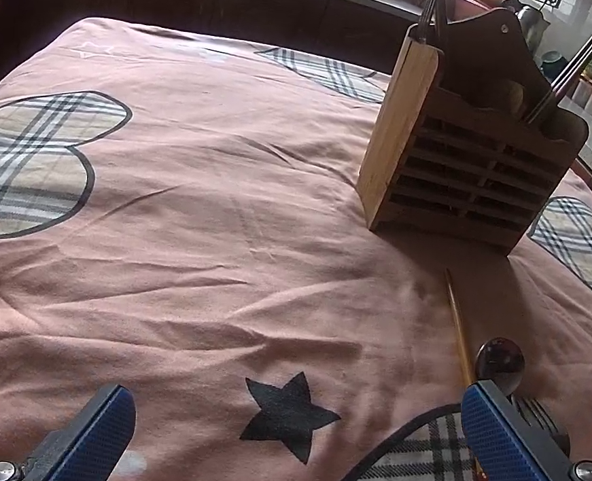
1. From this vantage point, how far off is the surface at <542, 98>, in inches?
Roughly 11.9in.
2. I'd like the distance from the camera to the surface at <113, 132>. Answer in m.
Roughly 0.314m.
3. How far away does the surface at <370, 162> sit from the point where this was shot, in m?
Roughly 0.325m.
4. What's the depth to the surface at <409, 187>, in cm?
Roughly 28.9cm.
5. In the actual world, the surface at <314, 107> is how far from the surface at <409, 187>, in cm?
Roughly 20.1cm.
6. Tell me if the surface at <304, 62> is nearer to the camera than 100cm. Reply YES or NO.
YES.
